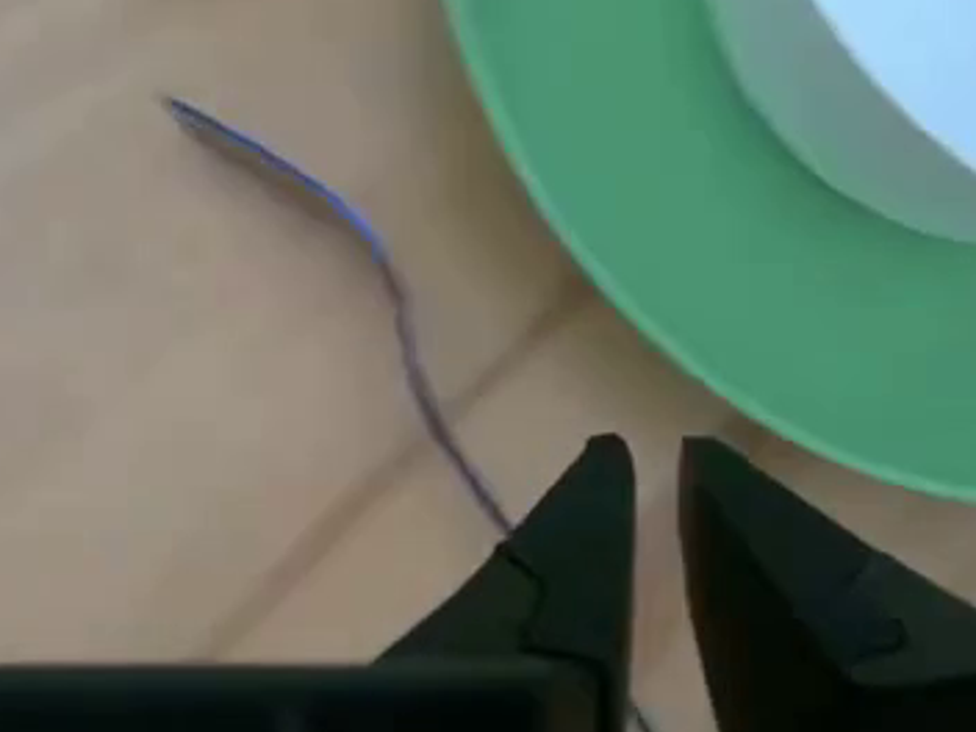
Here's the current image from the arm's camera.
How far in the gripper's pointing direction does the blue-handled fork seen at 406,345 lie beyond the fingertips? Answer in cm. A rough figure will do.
about 8 centimeters
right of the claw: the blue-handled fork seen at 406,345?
no
